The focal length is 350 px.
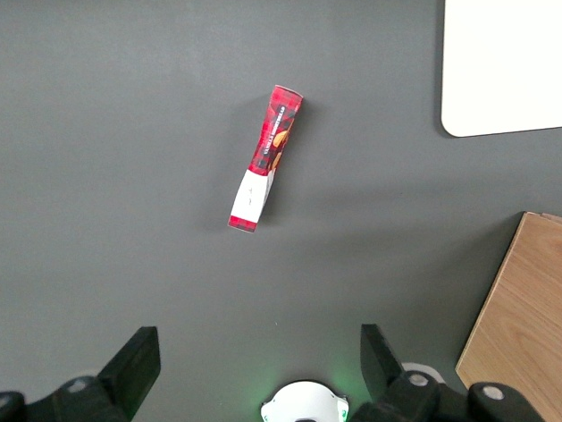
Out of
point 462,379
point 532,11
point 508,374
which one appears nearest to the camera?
point 532,11

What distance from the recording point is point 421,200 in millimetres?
599

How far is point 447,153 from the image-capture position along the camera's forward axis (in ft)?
1.893

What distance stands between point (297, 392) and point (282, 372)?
49mm

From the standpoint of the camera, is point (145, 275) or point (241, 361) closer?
point (145, 275)

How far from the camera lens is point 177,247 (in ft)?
2.075

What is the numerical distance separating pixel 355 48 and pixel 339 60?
1.11 inches

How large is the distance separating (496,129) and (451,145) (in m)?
0.075

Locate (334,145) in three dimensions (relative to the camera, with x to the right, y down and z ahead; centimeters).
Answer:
(8.9, -10.9, 57.6)

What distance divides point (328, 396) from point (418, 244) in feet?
1.210

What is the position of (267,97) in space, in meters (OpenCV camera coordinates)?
(-0.021, -0.183, 0.558)

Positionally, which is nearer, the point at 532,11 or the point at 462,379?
the point at 532,11

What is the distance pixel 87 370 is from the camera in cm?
71.6

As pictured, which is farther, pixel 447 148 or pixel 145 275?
pixel 145 275

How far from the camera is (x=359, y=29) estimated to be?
20.87 inches

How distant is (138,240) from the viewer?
63.0 cm

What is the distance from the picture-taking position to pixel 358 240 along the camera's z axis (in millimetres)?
621

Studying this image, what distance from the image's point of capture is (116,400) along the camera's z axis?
114mm

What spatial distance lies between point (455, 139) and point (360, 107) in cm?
16.8

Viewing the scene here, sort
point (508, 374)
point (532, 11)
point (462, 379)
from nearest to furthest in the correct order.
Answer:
point (532, 11) → point (508, 374) → point (462, 379)

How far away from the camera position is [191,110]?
56.7 cm

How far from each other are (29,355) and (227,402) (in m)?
0.418

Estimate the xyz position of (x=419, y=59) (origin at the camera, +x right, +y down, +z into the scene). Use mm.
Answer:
(216, -236, 539)
